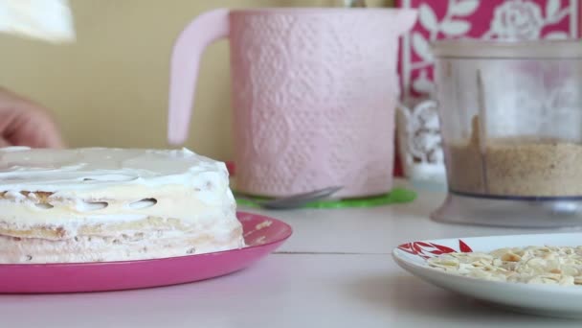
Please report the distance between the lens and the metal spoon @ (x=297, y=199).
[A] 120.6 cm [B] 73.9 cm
A

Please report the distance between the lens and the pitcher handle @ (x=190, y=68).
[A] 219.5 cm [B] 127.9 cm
B

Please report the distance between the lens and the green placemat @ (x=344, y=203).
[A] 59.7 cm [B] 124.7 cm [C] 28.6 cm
B

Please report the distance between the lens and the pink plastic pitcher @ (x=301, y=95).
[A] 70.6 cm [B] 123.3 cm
B

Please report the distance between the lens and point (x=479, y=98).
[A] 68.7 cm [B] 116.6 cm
B

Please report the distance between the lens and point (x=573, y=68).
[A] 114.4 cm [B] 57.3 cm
A

